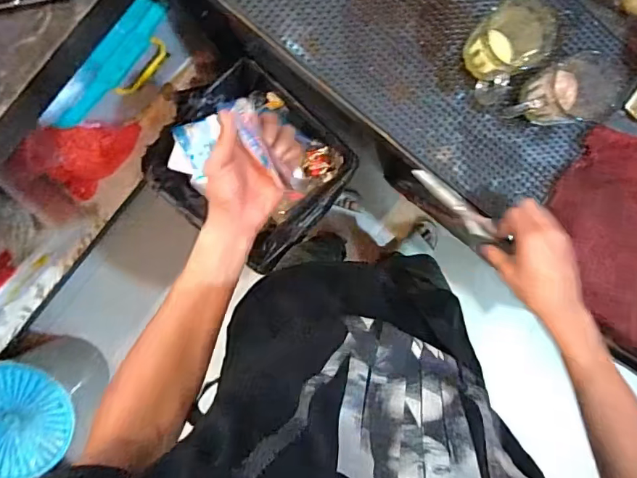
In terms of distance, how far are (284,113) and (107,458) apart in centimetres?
76.4

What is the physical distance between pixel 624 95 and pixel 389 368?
50.4 cm

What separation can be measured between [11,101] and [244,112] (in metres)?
0.332

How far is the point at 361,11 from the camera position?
0.567 meters

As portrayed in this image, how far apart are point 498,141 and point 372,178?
0.854 meters

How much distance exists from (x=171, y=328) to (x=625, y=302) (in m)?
0.593

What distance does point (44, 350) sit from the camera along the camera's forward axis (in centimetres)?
139.2

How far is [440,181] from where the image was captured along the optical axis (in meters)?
0.590

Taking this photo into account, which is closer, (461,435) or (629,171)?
(461,435)

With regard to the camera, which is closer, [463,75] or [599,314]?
[463,75]

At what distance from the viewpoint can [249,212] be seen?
20.46 inches

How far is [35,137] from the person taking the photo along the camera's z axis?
42.87 inches

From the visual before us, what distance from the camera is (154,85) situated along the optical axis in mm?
1199

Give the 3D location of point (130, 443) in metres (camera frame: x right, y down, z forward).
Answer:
(-0.166, 0.182, 0.471)

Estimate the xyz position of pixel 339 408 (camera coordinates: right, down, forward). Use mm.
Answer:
(16, 112, 330)

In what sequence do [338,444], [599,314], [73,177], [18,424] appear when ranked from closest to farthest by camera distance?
1. [338,444]
2. [599,314]
3. [73,177]
4. [18,424]

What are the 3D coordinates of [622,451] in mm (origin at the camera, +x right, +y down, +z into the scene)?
(283, 195, 428)

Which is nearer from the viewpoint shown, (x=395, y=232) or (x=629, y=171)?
(x=629, y=171)

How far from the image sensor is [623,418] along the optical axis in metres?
0.432

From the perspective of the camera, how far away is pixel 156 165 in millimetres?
961

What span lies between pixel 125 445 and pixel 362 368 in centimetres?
24.4

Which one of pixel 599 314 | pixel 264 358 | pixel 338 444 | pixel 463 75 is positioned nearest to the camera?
pixel 338 444

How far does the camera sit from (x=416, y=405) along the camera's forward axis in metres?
0.353
